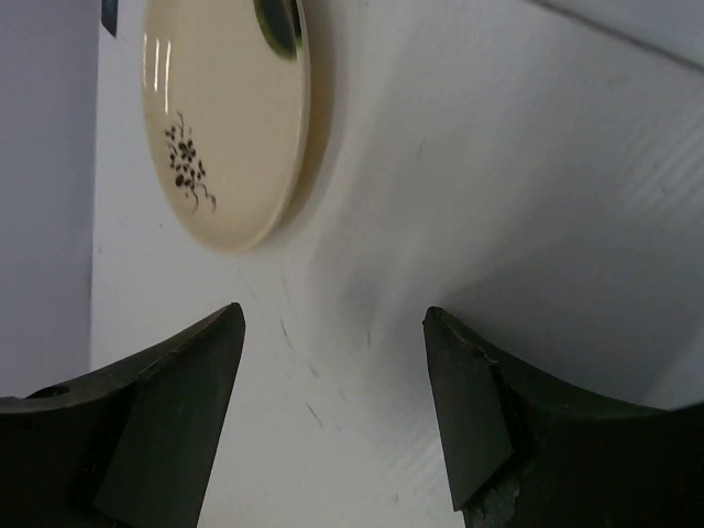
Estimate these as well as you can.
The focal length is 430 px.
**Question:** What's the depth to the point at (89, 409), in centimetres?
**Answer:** 6.3 centimetres

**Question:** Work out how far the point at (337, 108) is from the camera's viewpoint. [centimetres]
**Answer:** 16.5 centimetres

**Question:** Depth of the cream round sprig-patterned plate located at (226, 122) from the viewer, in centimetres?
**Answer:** 21.6 centimetres

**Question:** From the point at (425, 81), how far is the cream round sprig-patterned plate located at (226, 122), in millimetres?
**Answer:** 119 millimetres

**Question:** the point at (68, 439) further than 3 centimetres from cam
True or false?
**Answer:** true

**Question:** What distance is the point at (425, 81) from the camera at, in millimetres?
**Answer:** 136 millimetres

